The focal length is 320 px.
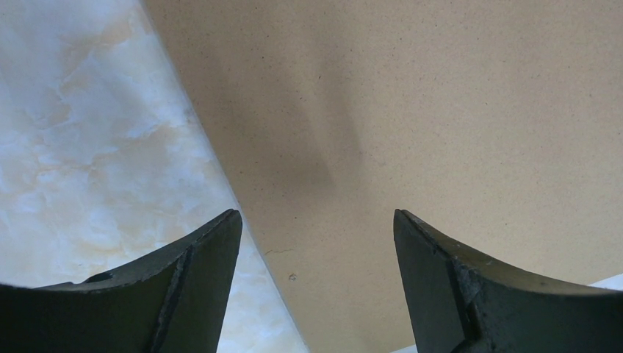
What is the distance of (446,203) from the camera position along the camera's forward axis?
208 mm

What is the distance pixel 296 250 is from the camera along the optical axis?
8.19 inches

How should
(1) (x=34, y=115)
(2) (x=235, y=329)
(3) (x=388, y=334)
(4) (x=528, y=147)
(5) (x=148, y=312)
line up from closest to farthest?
(5) (x=148, y=312) → (1) (x=34, y=115) → (4) (x=528, y=147) → (2) (x=235, y=329) → (3) (x=388, y=334)

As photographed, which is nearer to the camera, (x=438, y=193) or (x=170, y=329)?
(x=170, y=329)

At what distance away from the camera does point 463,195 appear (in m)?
0.21

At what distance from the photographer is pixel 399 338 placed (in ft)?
0.84

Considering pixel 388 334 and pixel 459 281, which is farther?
pixel 388 334

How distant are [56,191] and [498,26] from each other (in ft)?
0.84

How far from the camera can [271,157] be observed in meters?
0.18

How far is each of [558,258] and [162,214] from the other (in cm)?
28.7

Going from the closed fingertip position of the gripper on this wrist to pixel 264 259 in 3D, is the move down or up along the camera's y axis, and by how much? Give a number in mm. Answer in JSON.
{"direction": "down", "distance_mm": 35}

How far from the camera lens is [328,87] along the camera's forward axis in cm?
16.8

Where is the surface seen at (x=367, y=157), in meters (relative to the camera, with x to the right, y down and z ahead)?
(0.030, -0.011, 0.187)

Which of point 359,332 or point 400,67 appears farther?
point 359,332

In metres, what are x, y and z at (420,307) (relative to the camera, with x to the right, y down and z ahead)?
(0.037, 0.046, 0.113)

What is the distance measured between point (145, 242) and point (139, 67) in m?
0.10

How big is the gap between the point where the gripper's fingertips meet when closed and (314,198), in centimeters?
4.5

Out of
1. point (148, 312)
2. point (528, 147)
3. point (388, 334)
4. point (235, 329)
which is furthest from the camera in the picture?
point (388, 334)

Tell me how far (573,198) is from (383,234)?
0.14 m

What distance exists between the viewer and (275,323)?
23.3 centimetres

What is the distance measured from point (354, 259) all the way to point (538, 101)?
0.15 m

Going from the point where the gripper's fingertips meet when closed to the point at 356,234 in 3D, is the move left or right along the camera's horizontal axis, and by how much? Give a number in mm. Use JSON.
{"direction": "right", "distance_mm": 26}

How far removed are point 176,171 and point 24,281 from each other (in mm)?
122

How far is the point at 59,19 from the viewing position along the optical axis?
0.14m

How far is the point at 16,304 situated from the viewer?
4.3cm

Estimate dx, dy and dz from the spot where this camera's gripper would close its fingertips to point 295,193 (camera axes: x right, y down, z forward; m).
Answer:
(-0.013, -0.009, 0.042)

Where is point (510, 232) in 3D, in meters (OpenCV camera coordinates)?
(0.138, 0.040, 0.225)
